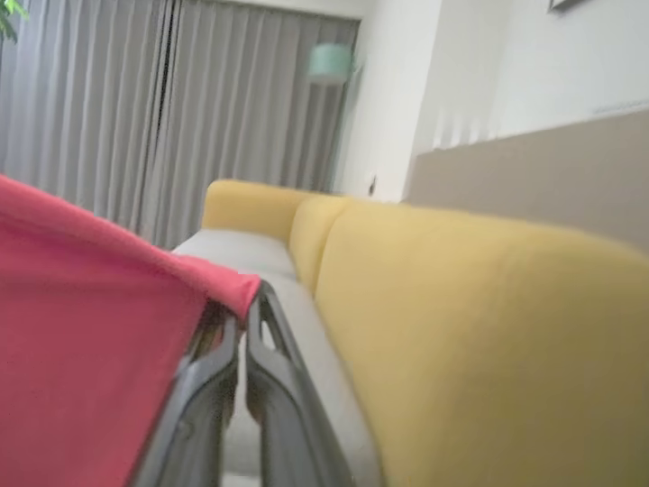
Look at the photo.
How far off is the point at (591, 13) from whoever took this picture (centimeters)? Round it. 138 cm
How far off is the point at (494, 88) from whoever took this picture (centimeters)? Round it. 185 cm
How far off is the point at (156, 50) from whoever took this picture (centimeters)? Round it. 341 cm
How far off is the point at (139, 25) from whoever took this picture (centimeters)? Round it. 337 cm
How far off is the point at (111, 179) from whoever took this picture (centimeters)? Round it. 349 cm
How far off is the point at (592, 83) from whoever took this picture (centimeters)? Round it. 133 cm
